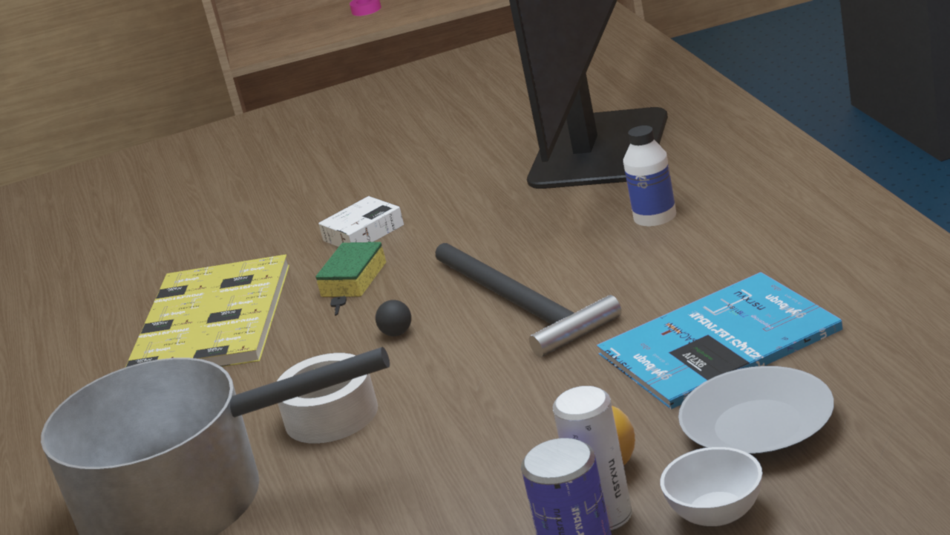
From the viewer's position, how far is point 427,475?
1.715 metres

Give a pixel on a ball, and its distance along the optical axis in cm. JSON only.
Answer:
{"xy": [393, 318], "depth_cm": 195.8}

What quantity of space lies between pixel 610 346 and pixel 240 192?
80.8cm

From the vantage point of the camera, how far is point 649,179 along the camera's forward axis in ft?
6.784

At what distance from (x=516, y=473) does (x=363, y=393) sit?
0.714ft

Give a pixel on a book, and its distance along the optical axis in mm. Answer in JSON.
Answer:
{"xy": [214, 313], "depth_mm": 2093}

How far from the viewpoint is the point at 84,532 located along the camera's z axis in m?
1.706

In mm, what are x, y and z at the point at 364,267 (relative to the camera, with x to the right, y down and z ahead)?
(-137, 0, 2097)

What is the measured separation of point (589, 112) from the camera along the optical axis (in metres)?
2.313

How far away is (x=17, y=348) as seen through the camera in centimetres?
215.8

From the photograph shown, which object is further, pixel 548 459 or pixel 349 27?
pixel 349 27

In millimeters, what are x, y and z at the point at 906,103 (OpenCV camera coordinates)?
(896, -340, 3503)

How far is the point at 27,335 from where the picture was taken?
2.184 meters

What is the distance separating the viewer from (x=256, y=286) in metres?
2.137

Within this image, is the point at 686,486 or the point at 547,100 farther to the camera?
the point at 547,100

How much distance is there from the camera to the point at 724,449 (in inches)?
62.28

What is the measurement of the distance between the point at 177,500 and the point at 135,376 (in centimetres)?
19.9

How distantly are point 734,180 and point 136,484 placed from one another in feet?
2.960

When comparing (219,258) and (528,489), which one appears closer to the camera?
(528,489)
